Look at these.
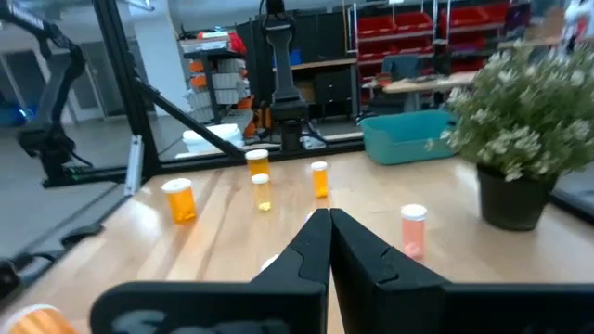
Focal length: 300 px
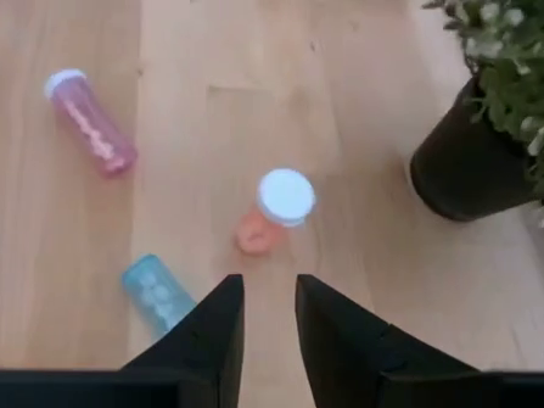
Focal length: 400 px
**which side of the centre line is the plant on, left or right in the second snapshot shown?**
right

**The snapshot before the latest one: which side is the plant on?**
right

